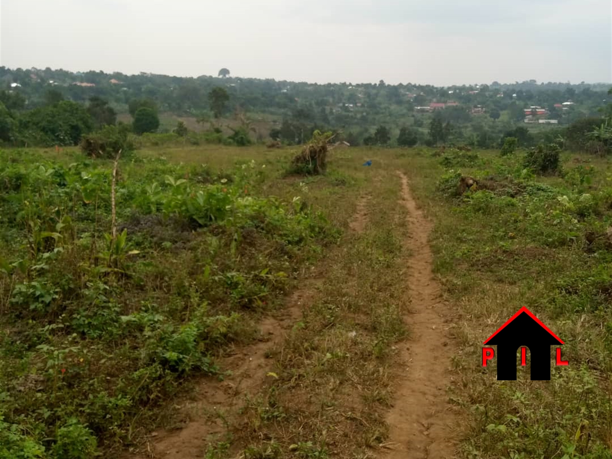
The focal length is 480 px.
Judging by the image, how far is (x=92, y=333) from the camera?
448 cm

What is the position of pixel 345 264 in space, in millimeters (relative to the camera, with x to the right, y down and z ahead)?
(574, 504, 6977)

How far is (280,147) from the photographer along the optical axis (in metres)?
27.0

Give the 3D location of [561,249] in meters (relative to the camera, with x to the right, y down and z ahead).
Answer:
(3.84, 0.30, 7.22)

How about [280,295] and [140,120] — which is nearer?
[280,295]

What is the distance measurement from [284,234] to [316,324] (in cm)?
286

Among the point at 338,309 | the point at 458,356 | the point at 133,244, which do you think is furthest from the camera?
the point at 133,244

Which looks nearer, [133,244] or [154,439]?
[154,439]

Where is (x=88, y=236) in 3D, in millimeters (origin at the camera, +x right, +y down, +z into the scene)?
(-2890, 96, 6379)

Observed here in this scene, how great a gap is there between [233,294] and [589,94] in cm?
9115

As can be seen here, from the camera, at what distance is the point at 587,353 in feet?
14.2

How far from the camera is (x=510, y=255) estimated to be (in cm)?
709

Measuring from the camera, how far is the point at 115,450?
325 centimetres

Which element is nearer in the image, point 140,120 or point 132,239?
point 132,239

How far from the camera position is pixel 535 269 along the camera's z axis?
6527 mm

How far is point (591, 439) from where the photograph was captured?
301 cm

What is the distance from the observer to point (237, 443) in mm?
3328

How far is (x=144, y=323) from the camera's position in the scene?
15.1 ft

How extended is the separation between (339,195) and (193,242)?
20.5 ft

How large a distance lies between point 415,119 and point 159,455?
61.0m

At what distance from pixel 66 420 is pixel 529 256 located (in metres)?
6.21

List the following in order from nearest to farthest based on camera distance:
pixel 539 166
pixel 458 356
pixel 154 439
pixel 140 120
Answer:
pixel 154 439, pixel 458 356, pixel 539 166, pixel 140 120

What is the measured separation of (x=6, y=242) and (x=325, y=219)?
16.6 feet
